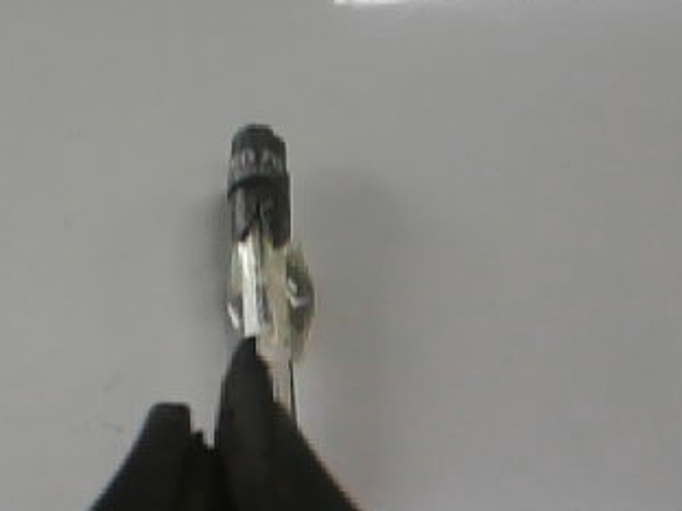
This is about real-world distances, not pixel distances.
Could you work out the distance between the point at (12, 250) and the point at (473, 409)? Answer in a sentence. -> That's roughly 6.7 in.
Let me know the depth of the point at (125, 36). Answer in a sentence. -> The camera is 15.9 in from the point at (125, 36).
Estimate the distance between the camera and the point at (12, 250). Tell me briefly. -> Depth: 14.8 in.
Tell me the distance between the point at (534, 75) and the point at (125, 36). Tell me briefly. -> 6.1 in or so.
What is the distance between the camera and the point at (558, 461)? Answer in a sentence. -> It's 14.5 in away.
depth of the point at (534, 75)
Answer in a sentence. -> It's 16.3 in away.
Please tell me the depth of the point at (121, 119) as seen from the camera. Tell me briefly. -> Around 15.5 in.
